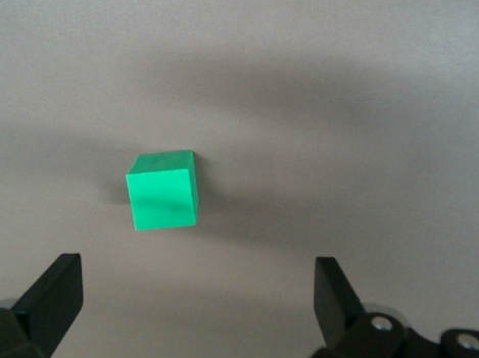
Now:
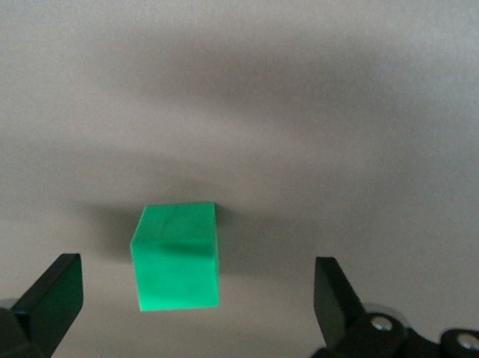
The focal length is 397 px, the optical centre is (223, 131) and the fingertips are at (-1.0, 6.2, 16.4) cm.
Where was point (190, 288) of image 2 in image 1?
[173, 209]
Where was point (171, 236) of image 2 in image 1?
[157, 169]
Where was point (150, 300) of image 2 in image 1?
[142, 221]
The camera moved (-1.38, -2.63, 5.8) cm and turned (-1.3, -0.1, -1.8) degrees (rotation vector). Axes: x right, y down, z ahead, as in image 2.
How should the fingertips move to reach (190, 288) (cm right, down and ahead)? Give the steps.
Match in image 1: (173, 209)
Lens distortion: small
Without the rotation = (173, 209) rotated by (1.3, 0.1, 1.8) degrees = (172, 198)
Parallax in y = 198 - 288 = -90 px
Pixels from centre = 198 - 131 = 67 px
Depth = (focal length * move down - pixels from centre * move ahead) / parallax = (397 * (-2.63) - 67 * 5.8) / (-90) = (-1044.11 - 388.6) / (-90) = -1432.71 / (-90) = 15.9 cm
Right of the camera = (x - centre x) * depth / focal length = (190 - 223) * 15.9 / 397 = -1.3 cm
Down from the camera = (y - centre y) * depth / focal length = (288 - 131) * 15.9 / 397 = 6.3 cm
From the fingertips = (right, down, depth) - fingertips = (-1.3, 6.3, 15.9) - (-1.0, 6.2, 16.4) = (-0.3, 0.1, -0.5) cm
Between the fingers? yes
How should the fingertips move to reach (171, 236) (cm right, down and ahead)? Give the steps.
Match in image 1: (157, 169)
Lens distortion: small
Without the rotation = (157, 169) rotated by (1.3, 0.1, 1.8) degrees = (157, 158)
Parallax in y = 158 - 236 = -78 px
Pixels from centre = 158 - 131 = 27 px
Depth = (focal length * move down - pixels from centre * move ahead) / parallax = (397 * (-2.63) - 27 * 5.8) / (-78) = (-1044.11 - 156.6) / (-78) = -1200.71 / (-78) = 15.4 cm
Right of the camera = (x - centre x) * depth / focal length = (171 - 223) * 15.4 / 397 = -2.0 cm
Down from the camera = (y - centre y) * depth / focal length = (236 - 131) * 15.4 / 397 = 4.1 cm
From the fingertips = (right, down, depth) - fingertips = (-2.0, 4.1, 15.4) - (-1.0, 6.2, 16.4) = (-1.0, -2.1, -1.0) cm
Between the fingers? no
